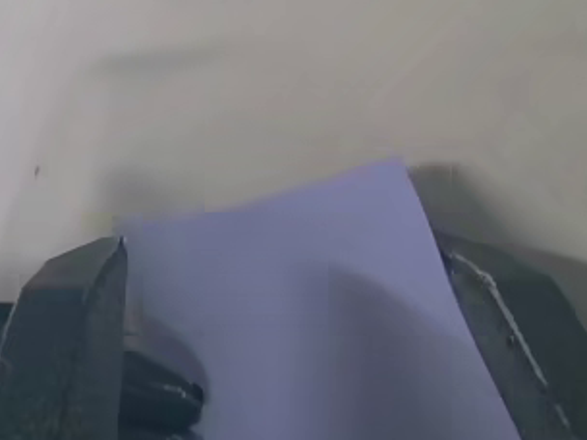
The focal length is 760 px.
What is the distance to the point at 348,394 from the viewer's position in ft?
0.376

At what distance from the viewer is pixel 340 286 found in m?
0.119

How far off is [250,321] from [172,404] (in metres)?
0.019

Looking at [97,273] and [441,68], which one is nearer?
[97,273]

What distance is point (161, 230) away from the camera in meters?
0.160

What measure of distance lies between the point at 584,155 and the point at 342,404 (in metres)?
0.050

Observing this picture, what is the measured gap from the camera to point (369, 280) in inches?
4.53

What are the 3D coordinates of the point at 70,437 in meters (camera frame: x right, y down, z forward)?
(-0.019, 0.019, 0.065)

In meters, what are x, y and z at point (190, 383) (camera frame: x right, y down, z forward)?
(-0.019, 0.029, 0.136)

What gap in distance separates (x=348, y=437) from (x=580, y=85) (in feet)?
0.201

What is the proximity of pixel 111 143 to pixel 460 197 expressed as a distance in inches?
5.46

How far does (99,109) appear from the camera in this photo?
0.808 ft

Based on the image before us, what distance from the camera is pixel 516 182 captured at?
11.7cm

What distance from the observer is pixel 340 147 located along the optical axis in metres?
0.149

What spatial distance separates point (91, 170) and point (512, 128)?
0.151m

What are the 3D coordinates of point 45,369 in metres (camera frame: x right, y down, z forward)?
(-0.023, 0.014, 0.068)

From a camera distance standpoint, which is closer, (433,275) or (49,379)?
(49,379)

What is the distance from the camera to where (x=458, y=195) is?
123 millimetres

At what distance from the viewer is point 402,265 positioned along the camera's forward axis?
4.32 inches

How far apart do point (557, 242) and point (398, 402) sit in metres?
0.032
